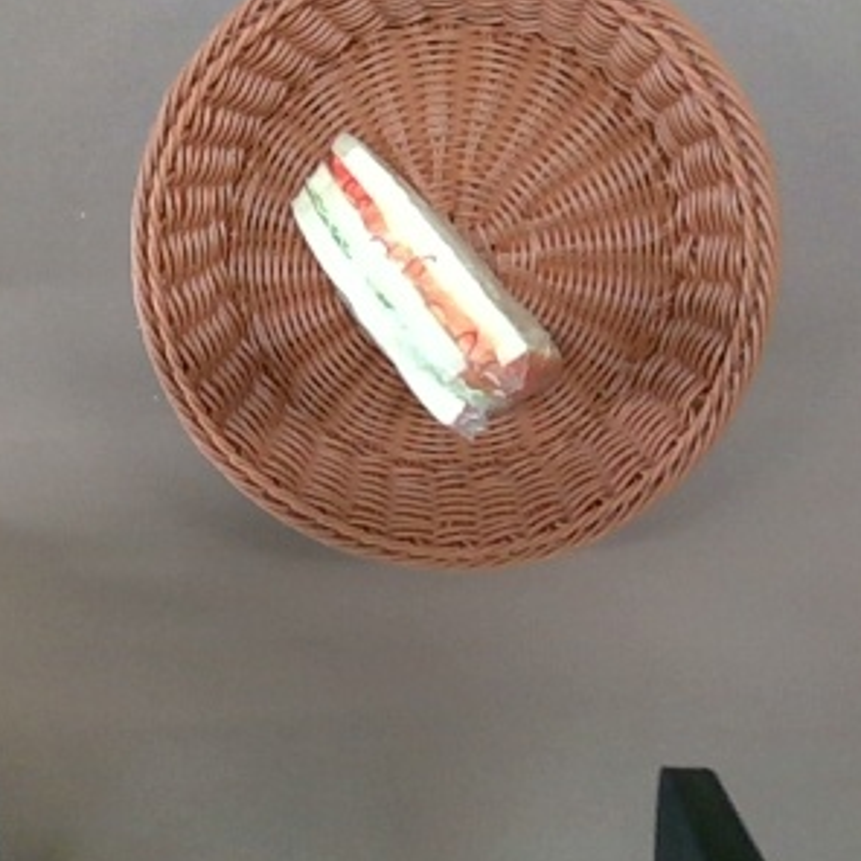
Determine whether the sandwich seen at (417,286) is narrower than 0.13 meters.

yes

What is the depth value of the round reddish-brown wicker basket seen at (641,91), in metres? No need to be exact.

0.52 meters

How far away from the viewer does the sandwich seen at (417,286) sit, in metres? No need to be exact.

0.47 meters

